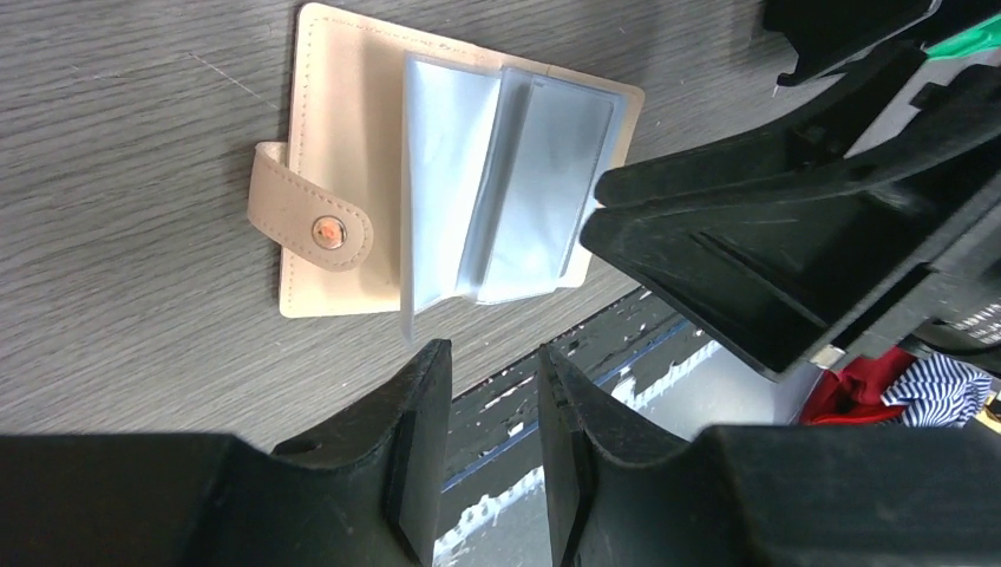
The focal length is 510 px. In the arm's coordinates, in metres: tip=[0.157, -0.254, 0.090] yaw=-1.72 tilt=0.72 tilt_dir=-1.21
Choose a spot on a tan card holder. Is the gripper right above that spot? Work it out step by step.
Tan card holder: at (355, 177)
Where the gripper would land: (397, 269)
Error right in the picture ≈ -0.006 m
Error up in the picture ≈ 0.032 m
Picture right, in the arm's axes = (cos(yaw), sin(yaw)) = (cos(-1.72), sin(-1.72)) = (-0.149, -0.989)
Picture up, in the arm's axes = (-sin(yaw), cos(yaw)) = (0.989, -0.149)
Move = error right · picture right + error up · picture up = -0.006 · (-0.149, -0.989) + 0.032 · (0.989, -0.149) = (0.033, 0.001) m
New position = tip + move = (0.157, -0.254) + (0.033, 0.001) = (0.190, -0.253) m
Length of the move = √(0.033² + 0.001²) = 0.033 m
Lined up (within 0.02 m)? 0.033 ≥ 0.02, so no
